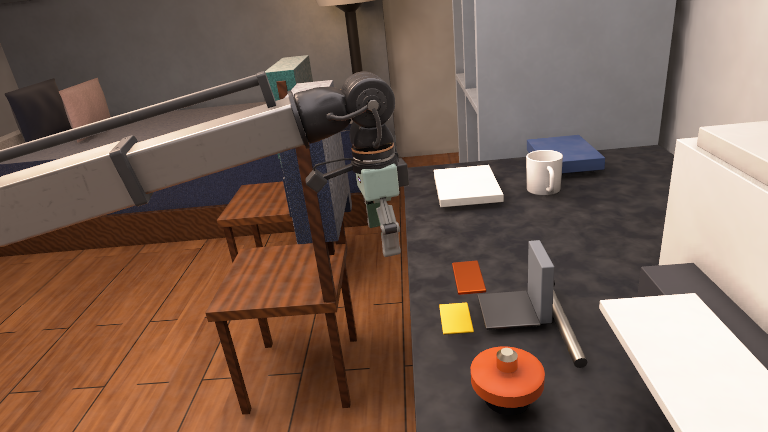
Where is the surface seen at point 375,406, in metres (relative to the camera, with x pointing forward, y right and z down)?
(1.903, -0.031, 0.704)

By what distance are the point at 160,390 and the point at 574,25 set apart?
2029 mm

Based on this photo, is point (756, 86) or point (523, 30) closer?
point (756, 86)

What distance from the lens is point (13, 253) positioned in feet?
11.224

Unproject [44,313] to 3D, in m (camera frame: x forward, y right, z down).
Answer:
(2.731, -1.801, 0.517)

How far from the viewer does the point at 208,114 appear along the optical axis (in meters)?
3.877

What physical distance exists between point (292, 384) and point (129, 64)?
10.309 ft

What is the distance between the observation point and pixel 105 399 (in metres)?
2.086

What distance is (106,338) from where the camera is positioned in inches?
97.16

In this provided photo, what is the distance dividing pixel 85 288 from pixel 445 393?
282.2 centimetres

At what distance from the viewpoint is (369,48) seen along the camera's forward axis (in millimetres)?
3928

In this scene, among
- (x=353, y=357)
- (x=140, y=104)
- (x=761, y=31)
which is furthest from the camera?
(x=140, y=104)

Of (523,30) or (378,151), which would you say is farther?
(523,30)

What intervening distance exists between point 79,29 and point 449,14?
2.813m

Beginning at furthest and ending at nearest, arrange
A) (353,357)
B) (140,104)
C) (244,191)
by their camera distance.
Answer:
1. (140,104)
2. (244,191)
3. (353,357)

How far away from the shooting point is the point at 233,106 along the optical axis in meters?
4.050

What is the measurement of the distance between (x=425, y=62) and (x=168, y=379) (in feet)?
9.782

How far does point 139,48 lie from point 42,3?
735 mm

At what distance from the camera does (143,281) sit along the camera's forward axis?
2.933 meters

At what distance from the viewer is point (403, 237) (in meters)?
3.091

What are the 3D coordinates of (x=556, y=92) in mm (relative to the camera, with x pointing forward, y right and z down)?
(1586, 531, -380)

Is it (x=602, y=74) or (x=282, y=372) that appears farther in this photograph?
(x=282, y=372)

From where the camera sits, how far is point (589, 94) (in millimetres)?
1587
